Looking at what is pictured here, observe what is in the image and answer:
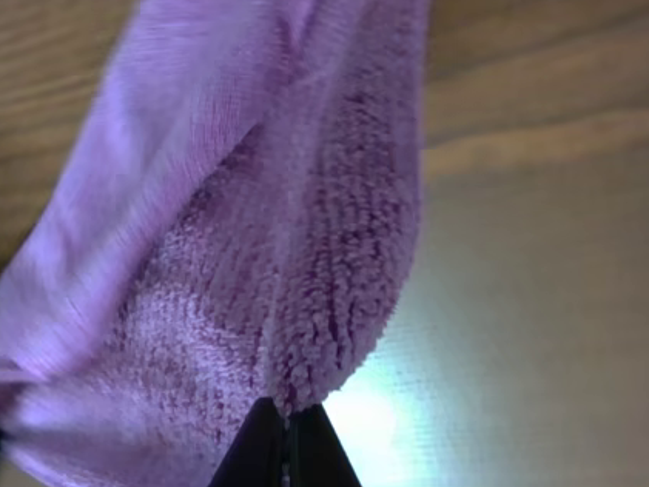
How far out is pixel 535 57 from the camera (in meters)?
0.202

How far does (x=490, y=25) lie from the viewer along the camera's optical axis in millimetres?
200

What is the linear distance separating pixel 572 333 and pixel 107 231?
217mm

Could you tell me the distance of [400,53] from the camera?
0.199 meters

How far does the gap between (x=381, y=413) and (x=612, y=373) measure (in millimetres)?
107

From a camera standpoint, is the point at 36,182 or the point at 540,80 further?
the point at 36,182

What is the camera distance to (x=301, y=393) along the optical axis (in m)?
0.088

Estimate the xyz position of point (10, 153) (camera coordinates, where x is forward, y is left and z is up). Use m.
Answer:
(0.237, 0.157, 0.045)

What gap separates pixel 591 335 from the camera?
0.232 m

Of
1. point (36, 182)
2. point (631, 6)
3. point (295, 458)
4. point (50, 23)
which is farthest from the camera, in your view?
point (36, 182)

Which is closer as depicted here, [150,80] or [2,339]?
[150,80]

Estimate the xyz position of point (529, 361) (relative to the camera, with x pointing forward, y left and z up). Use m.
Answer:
(0.238, -0.094, -0.055)

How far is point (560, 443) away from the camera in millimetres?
249

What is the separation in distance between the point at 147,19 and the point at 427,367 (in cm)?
20.4

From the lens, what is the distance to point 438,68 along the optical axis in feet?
0.678

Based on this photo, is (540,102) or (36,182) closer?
(540,102)

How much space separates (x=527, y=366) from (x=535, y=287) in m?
0.039

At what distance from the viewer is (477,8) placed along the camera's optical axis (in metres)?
0.199

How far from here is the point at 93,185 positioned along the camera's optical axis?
0.226 metres

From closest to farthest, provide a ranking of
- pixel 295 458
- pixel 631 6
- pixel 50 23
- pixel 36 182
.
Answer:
pixel 295 458 < pixel 631 6 < pixel 50 23 < pixel 36 182

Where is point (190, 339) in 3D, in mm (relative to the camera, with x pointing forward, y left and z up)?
(226, 62, -45)

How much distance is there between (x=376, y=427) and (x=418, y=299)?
0.242 feet

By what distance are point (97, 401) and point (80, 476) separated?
0.041 meters
